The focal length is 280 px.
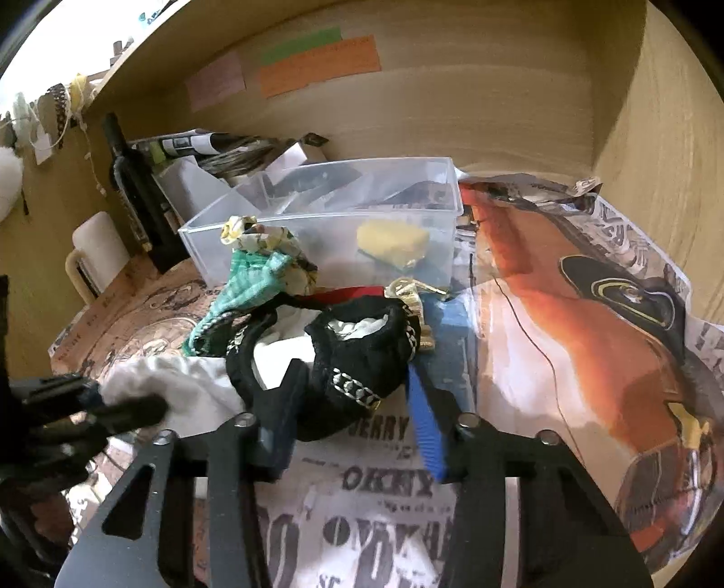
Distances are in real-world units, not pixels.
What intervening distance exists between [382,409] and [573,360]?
11.9cm

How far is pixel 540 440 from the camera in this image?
6.2 cm

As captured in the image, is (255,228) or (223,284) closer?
(255,228)

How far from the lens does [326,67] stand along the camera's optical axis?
1.015ft

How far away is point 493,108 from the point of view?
284 millimetres

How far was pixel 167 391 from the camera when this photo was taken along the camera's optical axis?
0.402ft

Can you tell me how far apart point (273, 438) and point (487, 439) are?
2.39 inches

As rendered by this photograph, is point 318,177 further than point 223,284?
Yes

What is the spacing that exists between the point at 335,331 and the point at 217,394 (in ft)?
0.244

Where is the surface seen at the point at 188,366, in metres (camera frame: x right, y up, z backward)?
(-0.096, -0.039, -0.137)

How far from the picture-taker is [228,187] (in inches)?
14.25

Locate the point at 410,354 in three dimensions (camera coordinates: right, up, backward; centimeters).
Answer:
(2.4, -2.4, -11.8)

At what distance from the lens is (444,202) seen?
32.4 centimetres

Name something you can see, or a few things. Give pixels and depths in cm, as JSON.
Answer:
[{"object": "newspaper", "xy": [385, 475], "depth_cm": 10.9}]

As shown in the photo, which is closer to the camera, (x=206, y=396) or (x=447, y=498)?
(x=447, y=498)

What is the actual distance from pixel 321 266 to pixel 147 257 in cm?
36.8

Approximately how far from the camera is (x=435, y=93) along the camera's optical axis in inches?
11.76

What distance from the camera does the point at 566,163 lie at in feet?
0.937
